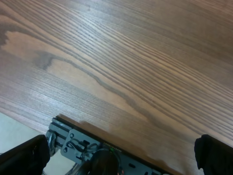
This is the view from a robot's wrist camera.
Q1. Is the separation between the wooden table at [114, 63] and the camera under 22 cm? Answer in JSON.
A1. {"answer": false}

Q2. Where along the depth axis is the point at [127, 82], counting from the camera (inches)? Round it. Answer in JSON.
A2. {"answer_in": 14}

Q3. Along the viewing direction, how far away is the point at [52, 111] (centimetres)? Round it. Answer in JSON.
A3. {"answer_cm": 38}

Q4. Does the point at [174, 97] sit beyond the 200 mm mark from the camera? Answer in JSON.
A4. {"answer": true}

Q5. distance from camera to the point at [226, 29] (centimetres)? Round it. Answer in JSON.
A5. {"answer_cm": 31}

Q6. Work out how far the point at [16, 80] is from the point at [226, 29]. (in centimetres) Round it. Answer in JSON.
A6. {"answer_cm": 48}

